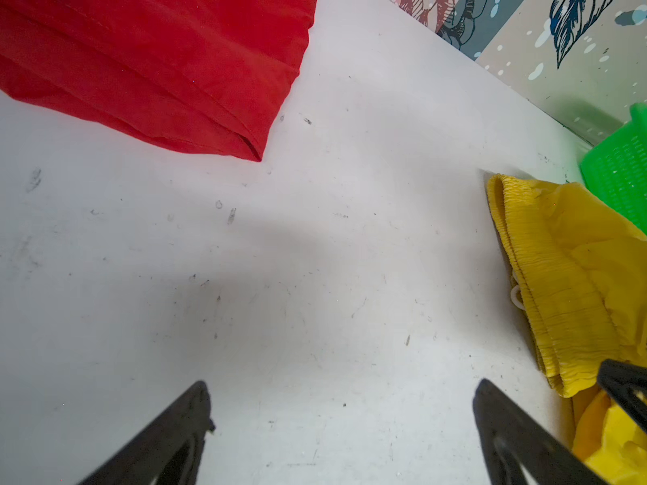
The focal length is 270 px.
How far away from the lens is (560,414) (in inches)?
10.02

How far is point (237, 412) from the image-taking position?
157mm

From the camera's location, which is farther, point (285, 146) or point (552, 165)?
point (552, 165)

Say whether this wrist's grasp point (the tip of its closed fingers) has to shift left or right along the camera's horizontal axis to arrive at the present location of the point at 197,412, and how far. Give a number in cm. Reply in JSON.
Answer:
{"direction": "left", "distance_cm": 4.5}

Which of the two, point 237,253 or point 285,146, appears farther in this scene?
point 285,146

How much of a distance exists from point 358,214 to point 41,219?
7.66 inches

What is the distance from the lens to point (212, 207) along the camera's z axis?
0.186m

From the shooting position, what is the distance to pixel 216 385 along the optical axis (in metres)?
0.157

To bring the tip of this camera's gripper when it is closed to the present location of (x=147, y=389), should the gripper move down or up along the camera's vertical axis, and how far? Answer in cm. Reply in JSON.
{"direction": "down", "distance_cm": 2.0}

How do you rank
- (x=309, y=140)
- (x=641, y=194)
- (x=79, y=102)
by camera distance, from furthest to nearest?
(x=641, y=194)
(x=309, y=140)
(x=79, y=102)

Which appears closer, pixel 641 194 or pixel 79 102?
pixel 79 102

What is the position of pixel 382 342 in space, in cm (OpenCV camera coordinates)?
(4.5, 7.0, 20.4)

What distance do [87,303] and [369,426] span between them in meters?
0.176

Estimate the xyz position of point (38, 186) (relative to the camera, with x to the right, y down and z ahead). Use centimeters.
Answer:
(-15.0, -2.8, 15.4)

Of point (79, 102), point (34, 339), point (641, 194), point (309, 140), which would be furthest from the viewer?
point (641, 194)

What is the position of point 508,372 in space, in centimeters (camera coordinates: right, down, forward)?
(17.2, 11.3, 24.4)

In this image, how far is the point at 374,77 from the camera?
0.983 ft

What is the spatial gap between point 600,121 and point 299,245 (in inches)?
28.14

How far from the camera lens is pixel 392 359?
20.3cm

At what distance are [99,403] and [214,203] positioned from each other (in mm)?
113

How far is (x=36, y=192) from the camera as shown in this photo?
0.153 metres

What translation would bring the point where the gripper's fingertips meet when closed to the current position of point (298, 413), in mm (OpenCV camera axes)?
(-20, 48, 73)

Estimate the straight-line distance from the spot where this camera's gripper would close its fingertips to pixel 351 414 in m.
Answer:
0.103

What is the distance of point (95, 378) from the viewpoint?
14.0cm

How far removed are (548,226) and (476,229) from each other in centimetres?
8.2

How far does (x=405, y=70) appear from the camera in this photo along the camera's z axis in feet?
1.079

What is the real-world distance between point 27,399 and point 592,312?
38.0cm
